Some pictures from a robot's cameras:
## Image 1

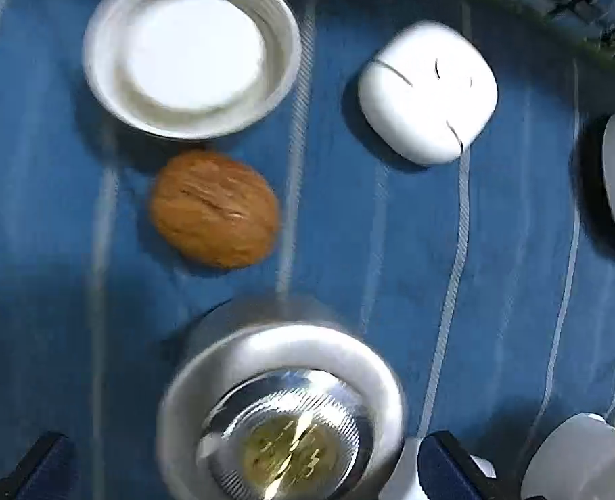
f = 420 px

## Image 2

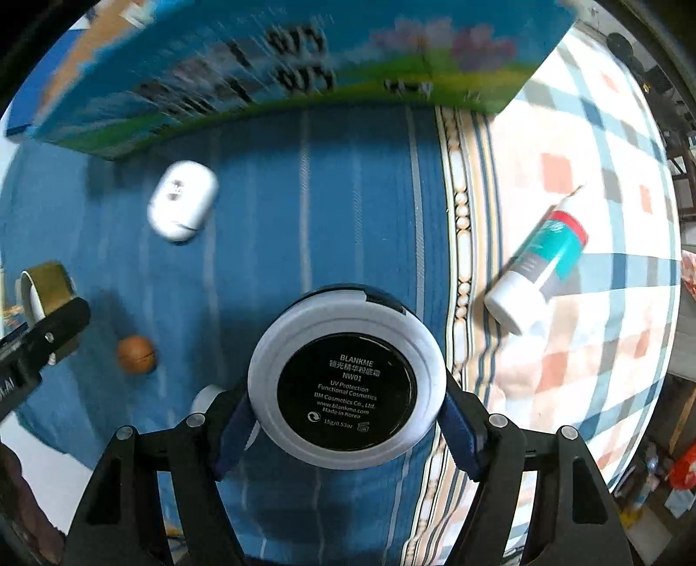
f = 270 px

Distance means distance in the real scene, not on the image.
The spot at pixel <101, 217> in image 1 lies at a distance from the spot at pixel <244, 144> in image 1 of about 5.5 centimeters.
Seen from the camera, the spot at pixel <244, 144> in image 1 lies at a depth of 13.8 centimeters.
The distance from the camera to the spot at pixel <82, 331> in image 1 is 12.9 centimeters.
